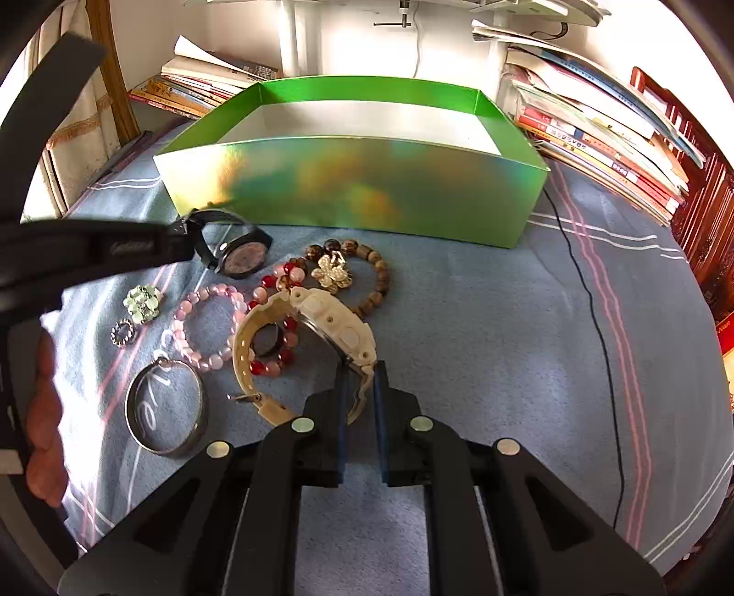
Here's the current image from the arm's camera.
<question>the depth at the empty green box at 358,193?</question>
<answer>Its depth is about 0.170 meters.</answer>
<question>How much extra depth does the green brooch at 143,303 have over the cream watch at 340,321?</question>
<answer>It's 0.034 meters farther away.</answer>
<question>What depth does the camera see the black watch at 243,259 at?</question>
<answer>About 0.161 meters from the camera.</answer>
<question>If I'm looking through this camera, how far away is the gold flower at 331,273?</question>
<answer>Its depth is about 0.160 meters.</answer>
<question>Can you see whether the spot at pixel 522,438 or the spot at pixel 385,411 is farther from the camera?</question>
<answer>The spot at pixel 522,438.</answer>
<question>Would you say the spot at pixel 384,138 sits under 0.3 meters away from the camera?</question>
<answer>yes</answer>
<question>Which of these is closer to the viewer: the spot at pixel 363,258 or the spot at pixel 367,484?</question>
<answer>The spot at pixel 367,484 is closest.</answer>
